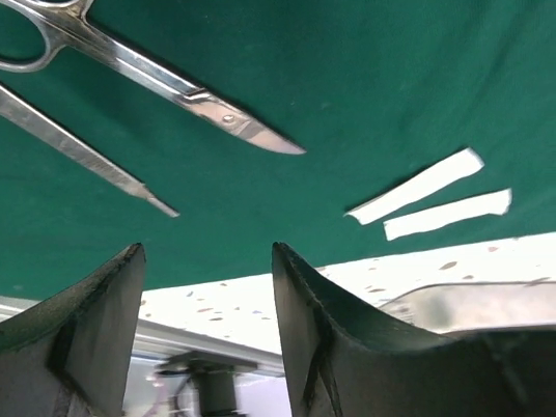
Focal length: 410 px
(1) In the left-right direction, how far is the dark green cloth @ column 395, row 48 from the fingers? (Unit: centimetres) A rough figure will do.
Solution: Right: 6 centimetres
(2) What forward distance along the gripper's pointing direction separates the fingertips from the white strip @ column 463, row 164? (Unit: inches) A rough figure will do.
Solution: ~2 inches
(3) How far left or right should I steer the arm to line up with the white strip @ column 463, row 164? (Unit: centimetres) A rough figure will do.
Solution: Right: 13 centimetres
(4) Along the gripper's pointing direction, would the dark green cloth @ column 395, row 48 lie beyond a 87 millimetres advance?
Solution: No
